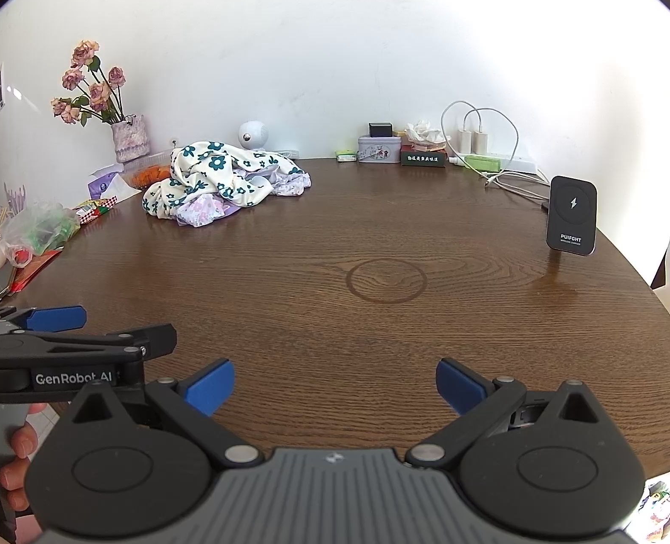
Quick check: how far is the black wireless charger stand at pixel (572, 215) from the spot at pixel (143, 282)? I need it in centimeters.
About 55.9 cm
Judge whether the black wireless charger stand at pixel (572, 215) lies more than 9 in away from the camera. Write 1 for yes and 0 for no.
1
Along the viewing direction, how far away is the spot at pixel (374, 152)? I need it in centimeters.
About 76.6 cm
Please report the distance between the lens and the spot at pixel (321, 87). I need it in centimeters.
About 76.4 cm
